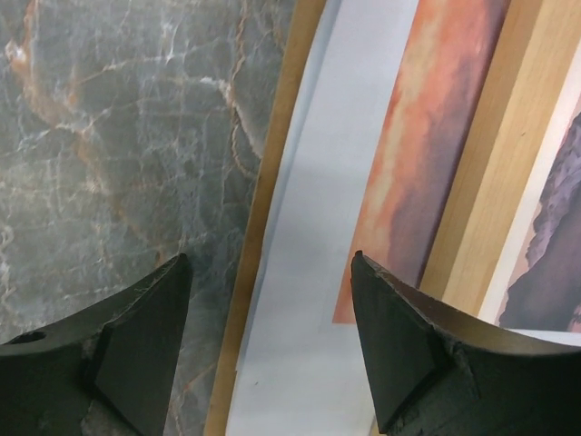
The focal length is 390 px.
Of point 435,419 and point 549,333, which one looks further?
point 549,333

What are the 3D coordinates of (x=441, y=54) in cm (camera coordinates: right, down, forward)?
(5.7, -6.1, 15.0)

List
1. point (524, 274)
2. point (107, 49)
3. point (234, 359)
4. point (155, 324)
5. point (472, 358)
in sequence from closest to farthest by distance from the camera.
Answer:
1. point (472, 358)
2. point (155, 324)
3. point (107, 49)
4. point (234, 359)
5. point (524, 274)

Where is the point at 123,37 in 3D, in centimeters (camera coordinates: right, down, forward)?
(-5.5, -5.9, 12.6)

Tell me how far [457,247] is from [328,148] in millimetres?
66

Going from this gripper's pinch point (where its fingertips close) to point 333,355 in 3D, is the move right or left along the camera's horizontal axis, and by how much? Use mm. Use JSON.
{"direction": "right", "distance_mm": 27}

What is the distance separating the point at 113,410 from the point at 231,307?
0.283 ft

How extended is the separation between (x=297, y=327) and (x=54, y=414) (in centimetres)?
11.8

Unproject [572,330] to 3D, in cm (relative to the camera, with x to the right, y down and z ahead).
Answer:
(14.9, 6.0, 21.3)

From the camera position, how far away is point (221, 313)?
0.16 m

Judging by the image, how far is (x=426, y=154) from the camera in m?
0.16

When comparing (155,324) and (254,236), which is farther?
(254,236)

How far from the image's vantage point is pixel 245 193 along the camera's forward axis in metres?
0.15

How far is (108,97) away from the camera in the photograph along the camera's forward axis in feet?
0.42

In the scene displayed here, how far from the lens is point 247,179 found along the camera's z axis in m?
0.15

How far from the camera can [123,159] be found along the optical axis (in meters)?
0.14

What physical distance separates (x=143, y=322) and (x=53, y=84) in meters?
0.09

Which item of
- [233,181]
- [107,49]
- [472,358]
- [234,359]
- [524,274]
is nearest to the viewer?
[472,358]

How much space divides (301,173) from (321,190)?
11 millimetres

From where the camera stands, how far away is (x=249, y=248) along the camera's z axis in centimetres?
15.7

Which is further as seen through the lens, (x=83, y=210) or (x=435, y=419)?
(x=83, y=210)

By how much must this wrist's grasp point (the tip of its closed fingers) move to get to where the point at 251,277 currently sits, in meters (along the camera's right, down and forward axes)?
(-0.008, 0.007, 0.011)

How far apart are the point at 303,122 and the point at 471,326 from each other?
9.2cm

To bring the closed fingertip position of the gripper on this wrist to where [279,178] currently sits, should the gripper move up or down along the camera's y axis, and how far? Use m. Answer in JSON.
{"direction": "up", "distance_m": 0.032}

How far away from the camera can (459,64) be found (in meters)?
0.15

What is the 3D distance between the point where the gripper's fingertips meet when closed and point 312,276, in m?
0.02

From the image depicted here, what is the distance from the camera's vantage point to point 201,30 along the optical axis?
131 mm
